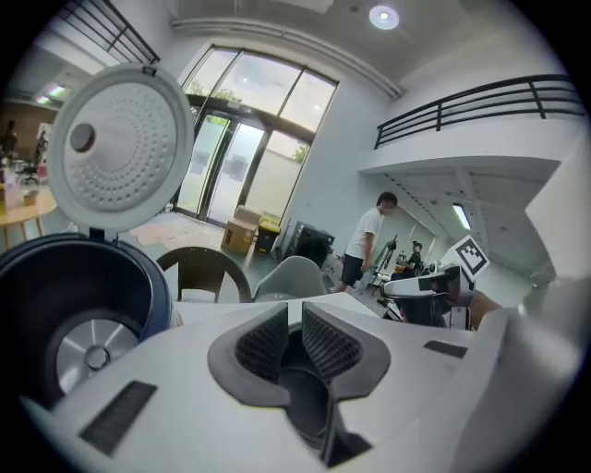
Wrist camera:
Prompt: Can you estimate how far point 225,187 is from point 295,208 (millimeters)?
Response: Roughly 1645 mm

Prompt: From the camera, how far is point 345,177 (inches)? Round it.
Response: Roughly 118 in

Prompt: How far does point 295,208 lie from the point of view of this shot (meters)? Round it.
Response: Roughly 3.04 m

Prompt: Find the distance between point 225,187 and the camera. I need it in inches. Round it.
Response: Roughly 115 in

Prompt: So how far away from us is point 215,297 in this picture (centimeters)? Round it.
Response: Roughly 78 cm

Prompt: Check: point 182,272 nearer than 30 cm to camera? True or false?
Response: False

